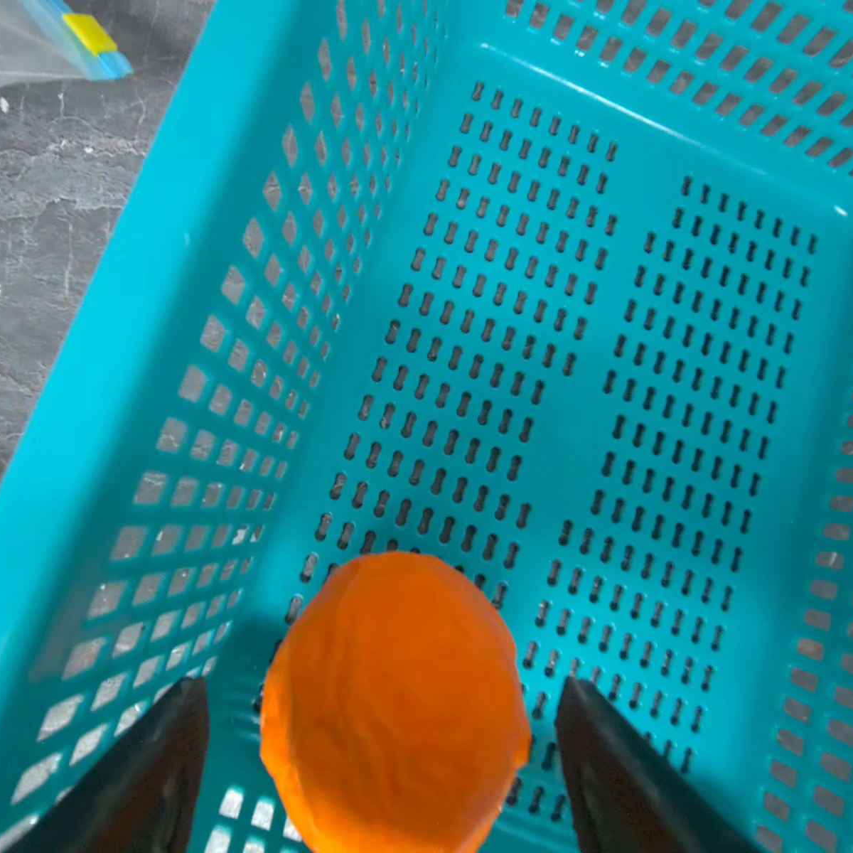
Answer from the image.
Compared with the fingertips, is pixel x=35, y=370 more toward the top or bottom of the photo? top
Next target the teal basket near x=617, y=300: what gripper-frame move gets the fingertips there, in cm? right 9.2, up 4.3, forward 13.7
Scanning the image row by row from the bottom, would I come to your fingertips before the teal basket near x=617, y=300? yes
